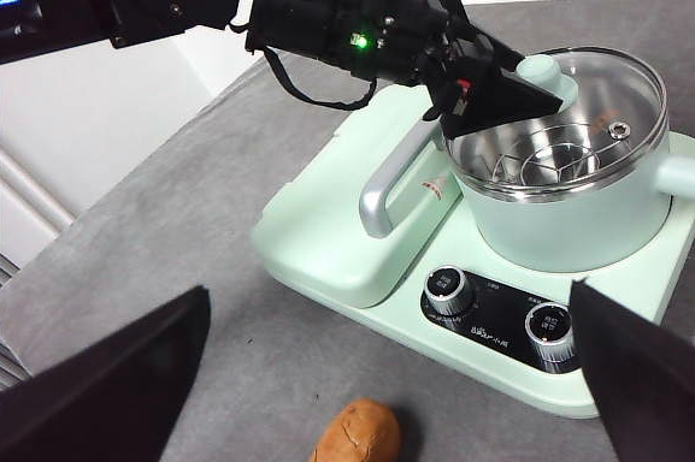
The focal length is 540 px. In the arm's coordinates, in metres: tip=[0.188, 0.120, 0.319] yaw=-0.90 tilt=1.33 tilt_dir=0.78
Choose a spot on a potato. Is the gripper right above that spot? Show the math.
Potato: at (364, 432)
Going straight down, the gripper lands: below the image
Gap right in the image ≈ -0.122 m
Gap up in the image ≈ 0.118 m
Image right, in the arm's axes = (cos(yaw), sin(yaw)) = (cos(-0.90), sin(-0.90)) = (0.622, -0.783)
Image up, in the arm's axes = (-sin(yaw), cos(yaw)) = (0.783, 0.622)
Move = gap right · image right + gap up · image up = -0.122 · (0.622, -0.783) + 0.118 · (0.783, 0.622) = (0.017, 0.169) m
Target = tip + move = (0.188, 0.120) + (0.017, 0.169) = (0.205, 0.289) m
Length of the move = √(0.017² + 0.169²) = 0.170 m
Lined up (within 0.02 m)? 0.170 ≥ 0.02, so no
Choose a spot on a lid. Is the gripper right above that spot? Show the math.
Lid: at (632, 116)
Going straight down, the gripper lands: below the image
Gap right in the image ≈ 0.118 m
Gap up in the image ≈ 0.246 m
Image right, in the arm's axes = (cos(yaw), sin(yaw)) = (cos(-0.90), sin(-0.90)) = (0.622, -0.783)
Image up, in the arm's axes = (-sin(yaw), cos(yaw)) = (0.783, 0.622)
Move = gap right · image right + gap up · image up = 0.118 · (0.622, -0.783) + 0.246 · (0.783, 0.622) = (0.266, 0.061) m
Target = tip + move = (0.188, 0.120) + (0.266, 0.061) = (0.454, 0.181) m
Length of the move = √(0.266² + 0.061²) = 0.273 m
Lined up (within 0.02 m)? 0.273 ≥ 0.02, so no
